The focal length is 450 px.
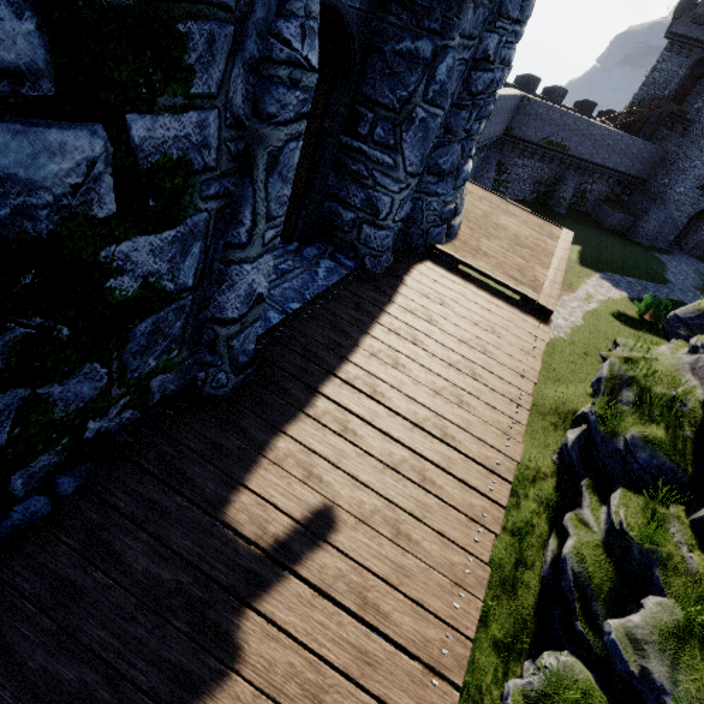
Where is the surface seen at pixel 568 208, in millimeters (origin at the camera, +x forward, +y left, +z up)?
(38520, -19046, 12568)

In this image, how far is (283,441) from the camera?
12.8 feet

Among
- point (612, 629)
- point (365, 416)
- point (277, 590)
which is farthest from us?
point (612, 629)

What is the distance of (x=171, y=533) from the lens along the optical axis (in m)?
3.09

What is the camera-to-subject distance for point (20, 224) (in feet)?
6.43

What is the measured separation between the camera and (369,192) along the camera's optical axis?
19.9 feet

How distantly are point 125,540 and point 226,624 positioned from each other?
84 cm

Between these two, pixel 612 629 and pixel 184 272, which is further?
pixel 612 629

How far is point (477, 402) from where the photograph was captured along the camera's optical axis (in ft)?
16.8

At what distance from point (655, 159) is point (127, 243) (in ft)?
152

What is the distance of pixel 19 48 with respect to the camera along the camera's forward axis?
5.32 ft

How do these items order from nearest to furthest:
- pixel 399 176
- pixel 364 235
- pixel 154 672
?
1. pixel 154 672
2. pixel 399 176
3. pixel 364 235

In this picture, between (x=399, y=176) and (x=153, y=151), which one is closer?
(x=153, y=151)

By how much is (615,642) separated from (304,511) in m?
6.83

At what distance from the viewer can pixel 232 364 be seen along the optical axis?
402 cm

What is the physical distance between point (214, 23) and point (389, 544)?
3466mm

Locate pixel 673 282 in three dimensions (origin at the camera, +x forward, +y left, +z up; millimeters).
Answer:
(31208, -23117, 5029)

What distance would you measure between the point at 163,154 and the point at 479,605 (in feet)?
11.9

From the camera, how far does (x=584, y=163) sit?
35356 millimetres

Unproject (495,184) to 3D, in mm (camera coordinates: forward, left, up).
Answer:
(34966, -11356, 13202)

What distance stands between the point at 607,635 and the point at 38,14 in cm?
975

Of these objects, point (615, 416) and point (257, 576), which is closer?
point (257, 576)

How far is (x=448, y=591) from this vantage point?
3338 millimetres
